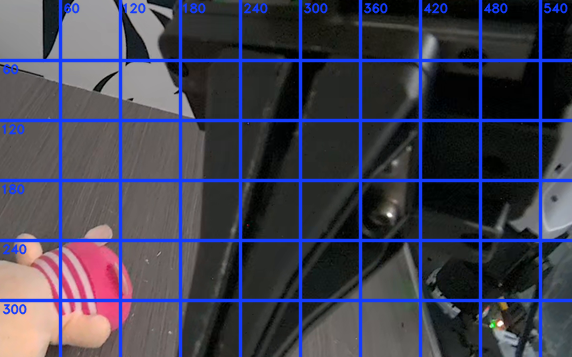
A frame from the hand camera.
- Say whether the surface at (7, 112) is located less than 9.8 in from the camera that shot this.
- No
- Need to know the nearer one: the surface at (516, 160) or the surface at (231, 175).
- The surface at (231, 175)
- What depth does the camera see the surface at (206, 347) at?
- 3.8 in
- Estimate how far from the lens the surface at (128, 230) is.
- 19.9 in
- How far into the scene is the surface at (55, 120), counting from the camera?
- 23.6 in
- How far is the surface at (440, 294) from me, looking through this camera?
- 23.6 in
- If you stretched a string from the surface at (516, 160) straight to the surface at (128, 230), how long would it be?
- 17.9 in
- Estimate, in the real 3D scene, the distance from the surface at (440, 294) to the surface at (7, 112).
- 24.4 in
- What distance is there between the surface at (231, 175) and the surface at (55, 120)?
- 23.5 in
